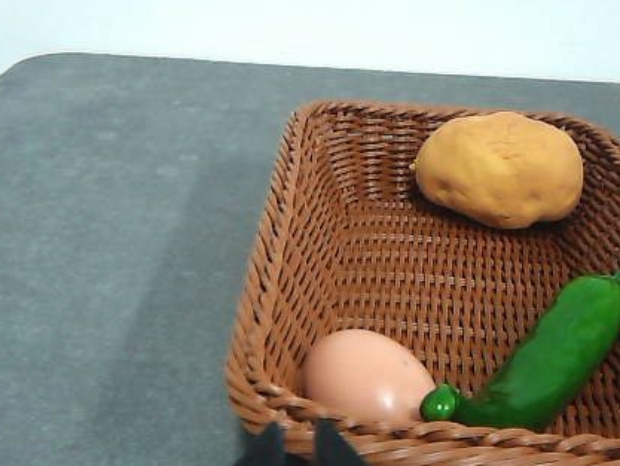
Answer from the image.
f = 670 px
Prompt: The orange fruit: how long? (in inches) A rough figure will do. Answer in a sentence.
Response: The true length of the orange fruit, not its pixel size, is 4 in.

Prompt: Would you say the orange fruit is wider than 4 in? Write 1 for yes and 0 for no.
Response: 0

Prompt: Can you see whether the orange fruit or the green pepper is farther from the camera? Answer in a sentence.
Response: Of the orange fruit and the green pepper, the one with the larger depth is the orange fruit.

